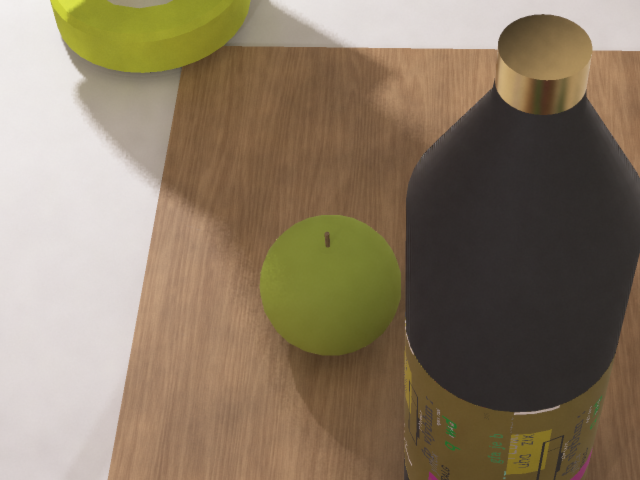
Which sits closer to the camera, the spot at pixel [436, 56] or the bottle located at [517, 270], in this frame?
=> bottle located at [517, 270]
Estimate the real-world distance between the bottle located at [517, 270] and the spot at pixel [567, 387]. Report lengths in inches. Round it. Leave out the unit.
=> 3
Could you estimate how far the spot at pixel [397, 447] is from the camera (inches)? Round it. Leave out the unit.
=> 27
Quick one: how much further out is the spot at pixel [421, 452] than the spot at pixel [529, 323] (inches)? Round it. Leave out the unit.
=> 5
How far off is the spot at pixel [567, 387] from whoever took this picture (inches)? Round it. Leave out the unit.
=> 20
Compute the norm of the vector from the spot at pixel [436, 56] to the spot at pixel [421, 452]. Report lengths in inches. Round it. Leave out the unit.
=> 14
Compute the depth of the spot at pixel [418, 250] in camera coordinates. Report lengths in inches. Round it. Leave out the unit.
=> 19
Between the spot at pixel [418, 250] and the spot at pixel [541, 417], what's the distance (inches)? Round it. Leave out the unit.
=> 4
